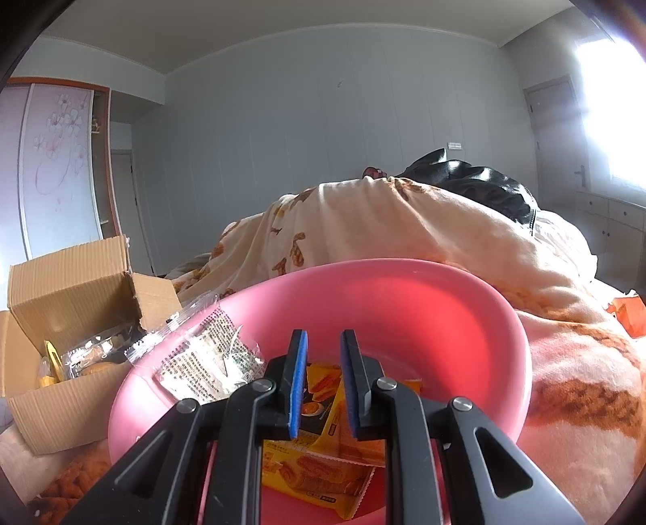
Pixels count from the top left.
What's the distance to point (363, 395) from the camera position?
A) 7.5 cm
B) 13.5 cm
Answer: A
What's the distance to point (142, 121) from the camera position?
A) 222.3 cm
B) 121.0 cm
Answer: A
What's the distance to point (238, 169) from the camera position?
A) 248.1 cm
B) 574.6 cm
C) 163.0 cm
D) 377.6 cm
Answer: A
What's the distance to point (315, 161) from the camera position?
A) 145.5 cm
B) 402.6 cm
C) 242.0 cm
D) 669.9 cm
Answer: C
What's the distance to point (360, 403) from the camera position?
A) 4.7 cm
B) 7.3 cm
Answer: B
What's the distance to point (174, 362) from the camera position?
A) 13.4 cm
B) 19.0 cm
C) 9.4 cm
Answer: B
